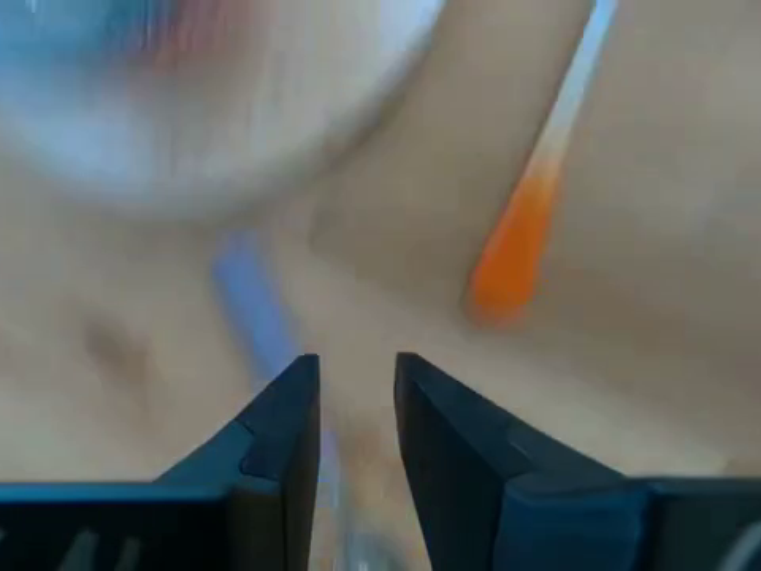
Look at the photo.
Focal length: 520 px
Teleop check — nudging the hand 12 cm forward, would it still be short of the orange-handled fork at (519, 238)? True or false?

false

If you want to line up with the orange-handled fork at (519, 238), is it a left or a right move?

right

